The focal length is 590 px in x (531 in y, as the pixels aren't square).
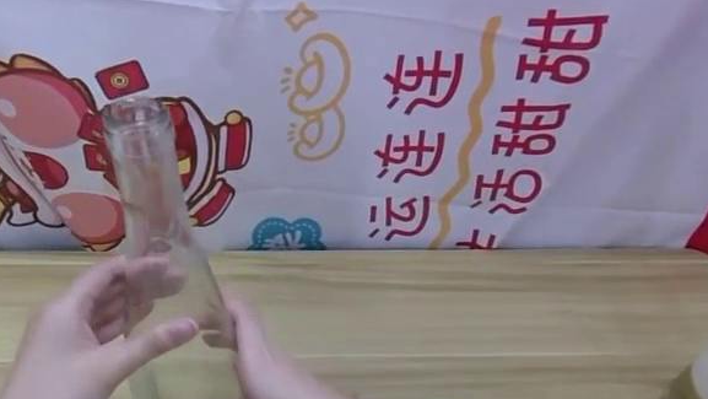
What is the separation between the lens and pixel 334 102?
1.865ft

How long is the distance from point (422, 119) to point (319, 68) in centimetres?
11.6

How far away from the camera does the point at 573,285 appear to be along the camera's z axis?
66.4 centimetres

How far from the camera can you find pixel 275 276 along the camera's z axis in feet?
2.012

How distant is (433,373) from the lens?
1.746 ft

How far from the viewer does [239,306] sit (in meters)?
0.353

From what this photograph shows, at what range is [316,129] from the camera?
0.585m

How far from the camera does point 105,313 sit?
315mm

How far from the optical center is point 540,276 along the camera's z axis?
67.2cm

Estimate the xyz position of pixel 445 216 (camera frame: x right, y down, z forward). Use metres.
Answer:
(0.099, 0.022, 0.669)

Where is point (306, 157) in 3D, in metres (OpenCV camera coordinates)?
(-0.049, -0.046, 0.602)

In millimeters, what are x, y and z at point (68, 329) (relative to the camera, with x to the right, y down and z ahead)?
(-140, 70, 269)

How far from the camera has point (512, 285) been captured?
2.137ft
